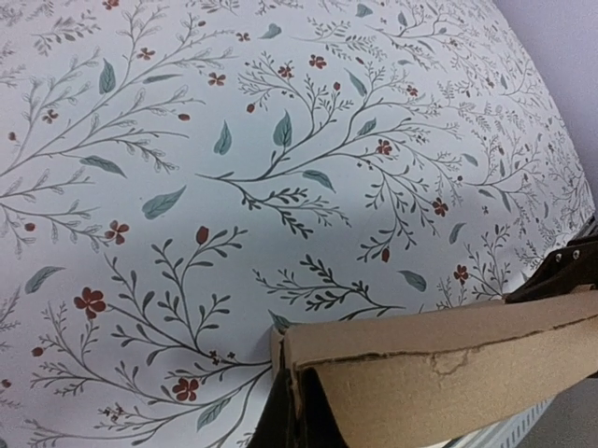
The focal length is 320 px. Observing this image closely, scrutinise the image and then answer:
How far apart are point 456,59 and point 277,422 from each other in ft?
1.43

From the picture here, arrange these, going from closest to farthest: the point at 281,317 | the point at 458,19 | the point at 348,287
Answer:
1. the point at 281,317
2. the point at 348,287
3. the point at 458,19

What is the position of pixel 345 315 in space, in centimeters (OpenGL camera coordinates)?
(3.4, -6.6, -21.0)

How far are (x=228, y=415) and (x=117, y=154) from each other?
0.18 meters

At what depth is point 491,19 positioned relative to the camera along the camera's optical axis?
450 millimetres

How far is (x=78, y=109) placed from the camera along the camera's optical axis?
0.589 feet

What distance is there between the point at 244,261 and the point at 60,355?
133 millimetres

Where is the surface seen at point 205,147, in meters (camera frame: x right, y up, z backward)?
(-0.061, 0.049, -0.205)

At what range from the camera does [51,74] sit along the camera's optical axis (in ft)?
0.58

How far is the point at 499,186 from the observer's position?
1.006 ft

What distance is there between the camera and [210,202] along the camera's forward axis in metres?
0.20

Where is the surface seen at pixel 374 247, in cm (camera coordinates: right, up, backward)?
(5.8, -2.1, -23.0)

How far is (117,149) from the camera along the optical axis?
18.4 centimetres

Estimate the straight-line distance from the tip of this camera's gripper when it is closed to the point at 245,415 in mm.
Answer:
111

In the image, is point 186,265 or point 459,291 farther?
point 459,291

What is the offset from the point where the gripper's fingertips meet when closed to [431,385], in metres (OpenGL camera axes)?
(0.051, -0.010, -0.010)

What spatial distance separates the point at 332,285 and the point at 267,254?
0.161 ft

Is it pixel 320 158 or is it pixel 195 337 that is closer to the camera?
pixel 195 337

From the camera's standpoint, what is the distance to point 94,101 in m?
0.18

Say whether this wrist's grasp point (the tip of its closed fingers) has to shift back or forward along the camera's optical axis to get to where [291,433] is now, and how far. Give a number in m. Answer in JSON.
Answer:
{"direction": "back", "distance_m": 0.031}

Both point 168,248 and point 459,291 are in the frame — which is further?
point 459,291

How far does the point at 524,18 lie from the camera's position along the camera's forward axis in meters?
0.48

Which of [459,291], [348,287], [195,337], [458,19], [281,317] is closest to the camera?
[195,337]

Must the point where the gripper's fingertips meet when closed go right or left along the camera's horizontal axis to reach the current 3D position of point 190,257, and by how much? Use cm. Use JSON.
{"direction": "left", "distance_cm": 6.5}

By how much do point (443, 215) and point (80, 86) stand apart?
314mm

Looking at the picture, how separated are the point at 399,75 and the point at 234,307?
0.875ft

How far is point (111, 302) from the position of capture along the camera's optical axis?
0.534 feet
